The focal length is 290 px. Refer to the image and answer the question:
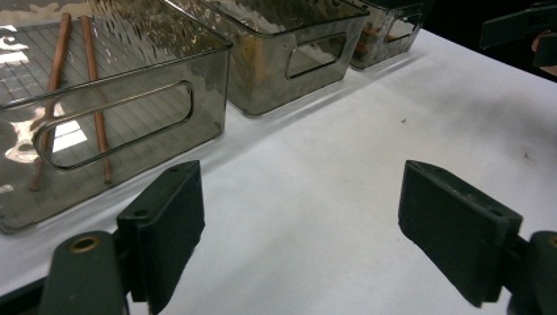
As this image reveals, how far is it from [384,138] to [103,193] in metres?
0.23

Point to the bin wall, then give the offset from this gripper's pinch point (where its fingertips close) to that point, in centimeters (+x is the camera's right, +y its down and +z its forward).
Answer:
[117, 124], offset (-13.5, -3.4, 10.7)

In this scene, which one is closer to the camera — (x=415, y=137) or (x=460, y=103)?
(x=415, y=137)

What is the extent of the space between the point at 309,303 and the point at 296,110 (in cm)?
17.6

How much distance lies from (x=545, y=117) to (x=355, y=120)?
27.7 centimetres

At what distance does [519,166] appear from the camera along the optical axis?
0.911ft

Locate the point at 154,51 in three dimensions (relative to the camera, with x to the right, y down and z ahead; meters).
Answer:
(-0.115, -0.098, 0.263)

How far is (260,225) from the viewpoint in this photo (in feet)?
0.60

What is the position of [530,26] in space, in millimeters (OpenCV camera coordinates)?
(240, -125, 271)

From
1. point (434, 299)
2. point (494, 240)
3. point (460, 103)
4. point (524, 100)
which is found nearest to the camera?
point (494, 240)

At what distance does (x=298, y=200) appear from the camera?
0.663 ft

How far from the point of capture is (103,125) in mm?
212

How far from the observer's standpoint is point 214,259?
0.16m

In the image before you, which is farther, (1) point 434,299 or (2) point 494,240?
(1) point 434,299

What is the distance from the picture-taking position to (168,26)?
0.23m

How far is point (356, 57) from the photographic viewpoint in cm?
35.6

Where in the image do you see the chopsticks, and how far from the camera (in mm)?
(91, 63), 262 mm

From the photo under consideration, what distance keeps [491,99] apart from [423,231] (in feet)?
1.28

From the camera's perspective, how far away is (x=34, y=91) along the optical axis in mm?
232
